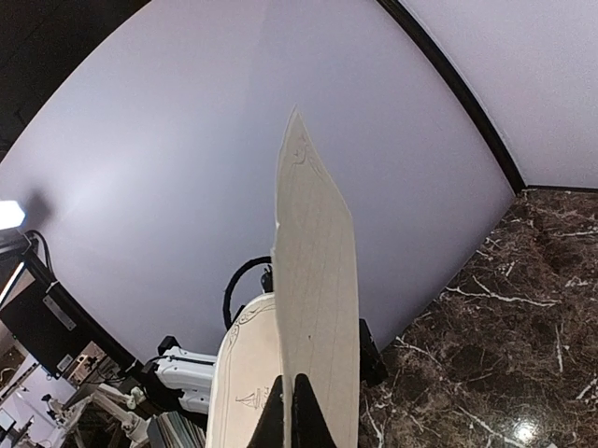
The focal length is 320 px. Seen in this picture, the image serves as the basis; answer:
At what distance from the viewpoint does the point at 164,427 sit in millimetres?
778

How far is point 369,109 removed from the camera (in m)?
0.651

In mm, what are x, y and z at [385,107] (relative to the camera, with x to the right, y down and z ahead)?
(210, -259, 657)

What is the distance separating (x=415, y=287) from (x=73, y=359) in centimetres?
88.0

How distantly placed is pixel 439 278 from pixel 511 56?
0.537 metres

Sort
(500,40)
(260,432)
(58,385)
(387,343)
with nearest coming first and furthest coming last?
(260,432)
(500,40)
(387,343)
(58,385)

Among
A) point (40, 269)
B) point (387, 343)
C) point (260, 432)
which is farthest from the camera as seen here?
point (387, 343)

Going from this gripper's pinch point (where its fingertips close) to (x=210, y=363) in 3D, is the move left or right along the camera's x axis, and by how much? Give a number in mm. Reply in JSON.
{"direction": "left", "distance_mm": 122}

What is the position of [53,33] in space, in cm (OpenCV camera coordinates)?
(-224.1, -181.4, 206.7)

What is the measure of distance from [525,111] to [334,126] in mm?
445

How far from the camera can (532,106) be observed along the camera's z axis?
1.718 ft

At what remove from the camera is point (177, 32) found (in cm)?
56.5

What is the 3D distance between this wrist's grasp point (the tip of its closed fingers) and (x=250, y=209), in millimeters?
553

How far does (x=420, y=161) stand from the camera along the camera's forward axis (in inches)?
26.86

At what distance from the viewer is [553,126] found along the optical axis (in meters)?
0.502

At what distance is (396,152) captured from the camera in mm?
671

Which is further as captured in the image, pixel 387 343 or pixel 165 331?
pixel 387 343

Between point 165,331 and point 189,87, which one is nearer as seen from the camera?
point 189,87

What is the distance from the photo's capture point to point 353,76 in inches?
25.12

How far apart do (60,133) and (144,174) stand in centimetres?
22.9

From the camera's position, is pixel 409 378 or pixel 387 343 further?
pixel 387 343

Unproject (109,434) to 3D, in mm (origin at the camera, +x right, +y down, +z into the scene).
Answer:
(-2203, 2556, 2888)

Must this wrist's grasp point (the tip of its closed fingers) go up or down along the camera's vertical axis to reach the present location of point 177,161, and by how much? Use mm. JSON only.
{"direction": "up", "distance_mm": 179}

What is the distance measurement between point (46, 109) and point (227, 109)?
16.58 inches

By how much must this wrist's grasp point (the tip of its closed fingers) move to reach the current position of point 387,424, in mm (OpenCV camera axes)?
(175, 310, 392)

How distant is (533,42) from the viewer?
409 millimetres

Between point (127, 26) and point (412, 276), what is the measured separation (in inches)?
33.91
